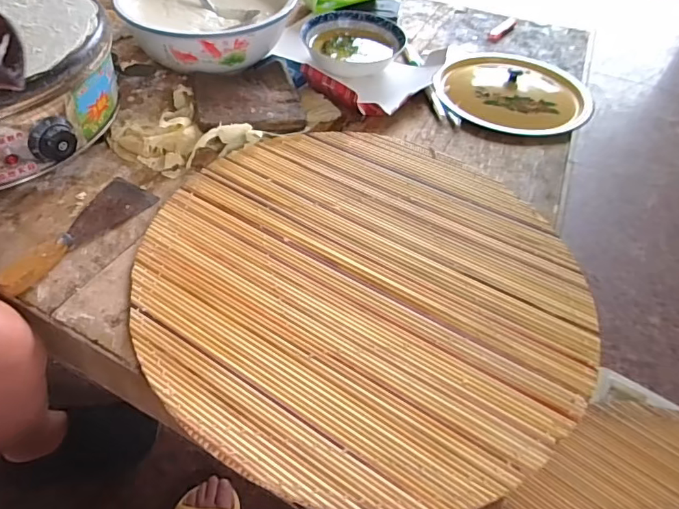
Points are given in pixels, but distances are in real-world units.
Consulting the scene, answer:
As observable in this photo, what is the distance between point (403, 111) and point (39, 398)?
61.4 centimetres

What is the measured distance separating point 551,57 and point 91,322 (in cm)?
83.4

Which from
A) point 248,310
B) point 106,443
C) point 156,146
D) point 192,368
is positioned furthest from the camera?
point 106,443

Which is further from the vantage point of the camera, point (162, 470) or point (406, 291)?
point (162, 470)

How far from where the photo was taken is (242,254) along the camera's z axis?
1.741 feet

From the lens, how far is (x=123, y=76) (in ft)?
2.43

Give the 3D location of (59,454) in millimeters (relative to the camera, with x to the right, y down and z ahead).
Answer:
(-467, 331, 807)

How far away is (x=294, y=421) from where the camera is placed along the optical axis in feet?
1.41

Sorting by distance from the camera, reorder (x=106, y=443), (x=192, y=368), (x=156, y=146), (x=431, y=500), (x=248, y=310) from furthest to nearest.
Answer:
(x=106, y=443) > (x=156, y=146) > (x=248, y=310) > (x=192, y=368) > (x=431, y=500)

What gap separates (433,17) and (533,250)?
1.942ft

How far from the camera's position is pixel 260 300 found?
49.9 cm

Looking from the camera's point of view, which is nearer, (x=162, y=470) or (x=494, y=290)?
(x=494, y=290)

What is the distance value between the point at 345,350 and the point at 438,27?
2.350ft

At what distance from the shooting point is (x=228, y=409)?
428 mm

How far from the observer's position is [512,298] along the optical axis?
53.1 centimetres

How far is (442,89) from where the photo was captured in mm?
786

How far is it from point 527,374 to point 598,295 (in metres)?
0.75

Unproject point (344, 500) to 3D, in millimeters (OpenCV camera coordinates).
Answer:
(0, 180, 394)

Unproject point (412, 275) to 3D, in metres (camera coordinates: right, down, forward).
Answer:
(0.073, 0.019, 0.538)

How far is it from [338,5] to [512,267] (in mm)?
619

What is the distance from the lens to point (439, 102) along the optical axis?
0.75 meters

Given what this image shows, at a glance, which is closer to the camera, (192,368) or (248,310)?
(192,368)

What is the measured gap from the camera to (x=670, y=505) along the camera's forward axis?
24.78 inches
